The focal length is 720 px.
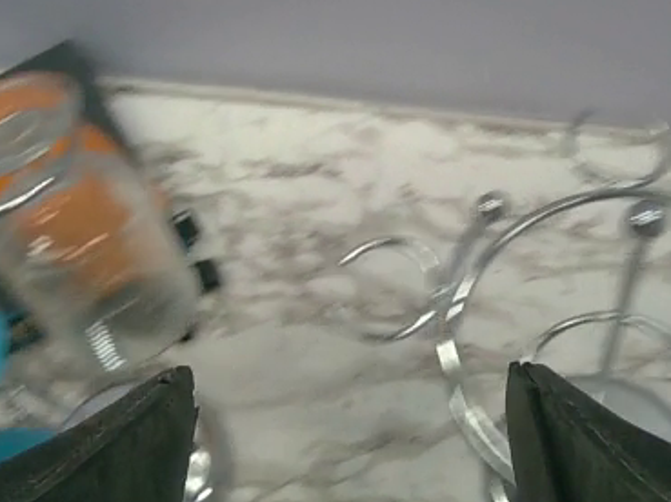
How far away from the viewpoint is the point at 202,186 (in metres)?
0.683

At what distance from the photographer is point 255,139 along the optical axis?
0.702 m

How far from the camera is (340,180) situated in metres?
0.654

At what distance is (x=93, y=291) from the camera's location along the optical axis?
28.5cm

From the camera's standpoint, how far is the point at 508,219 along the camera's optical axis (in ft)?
1.960

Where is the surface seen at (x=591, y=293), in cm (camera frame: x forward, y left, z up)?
(54.5, -20.1, -3.3)

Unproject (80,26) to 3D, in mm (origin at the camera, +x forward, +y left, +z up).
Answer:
(744, 255, 225)

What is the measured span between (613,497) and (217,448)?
0.490 metres

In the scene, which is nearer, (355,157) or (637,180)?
(637,180)

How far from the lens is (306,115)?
27.79 inches

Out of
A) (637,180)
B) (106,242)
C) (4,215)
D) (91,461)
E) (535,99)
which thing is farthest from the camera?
(535,99)

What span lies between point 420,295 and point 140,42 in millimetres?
395

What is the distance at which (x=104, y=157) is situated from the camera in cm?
27.6

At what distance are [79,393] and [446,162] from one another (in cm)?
37.0

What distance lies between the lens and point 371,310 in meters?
0.577

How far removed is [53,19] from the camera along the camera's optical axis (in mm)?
746

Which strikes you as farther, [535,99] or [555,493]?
[535,99]

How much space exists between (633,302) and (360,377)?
218mm

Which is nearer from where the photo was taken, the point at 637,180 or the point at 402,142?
the point at 637,180

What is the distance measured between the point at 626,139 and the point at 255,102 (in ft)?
1.171

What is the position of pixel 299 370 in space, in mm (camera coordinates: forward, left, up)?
(562, 28, -94)

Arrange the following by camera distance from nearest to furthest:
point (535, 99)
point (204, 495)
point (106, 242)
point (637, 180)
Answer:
point (106, 242)
point (204, 495)
point (637, 180)
point (535, 99)

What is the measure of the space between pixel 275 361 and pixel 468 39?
313mm
